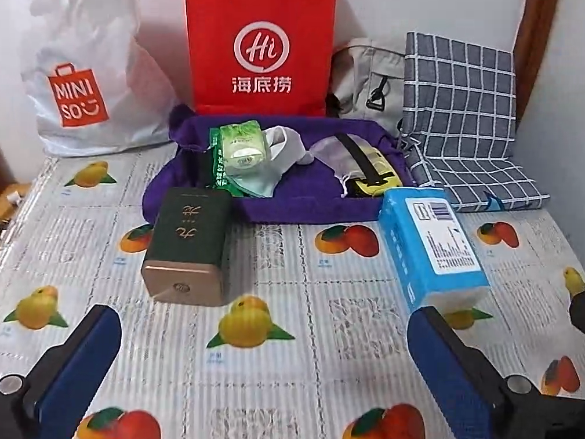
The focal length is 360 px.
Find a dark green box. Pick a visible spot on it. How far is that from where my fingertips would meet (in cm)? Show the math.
Where the fingertips would meet: at (263, 302), depth ≈ 13.1 cm
Dark green box: at (186, 246), depth ≈ 34.8 cm
Ahead = object depth - fingertip depth = 34.8 - 13.1 = 21.7 cm
Right of the fingertips ≈ -7.6 cm
Down from the fingertips ≈ 0.2 cm
Total distance = sqrt(ahead^2 + right^2 + down^2) = sqrt(21.7^2 + (-7.6)^2 + 0.2^2) = 23.0 cm
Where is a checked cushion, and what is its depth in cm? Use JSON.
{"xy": [461, 119], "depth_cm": 54.0}
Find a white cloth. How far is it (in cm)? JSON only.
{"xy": [287, 148], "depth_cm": 49.7}
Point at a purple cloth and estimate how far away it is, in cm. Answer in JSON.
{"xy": [304, 205], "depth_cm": 43.8}
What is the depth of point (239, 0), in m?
0.458
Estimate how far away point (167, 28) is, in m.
0.581
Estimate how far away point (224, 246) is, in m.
0.359
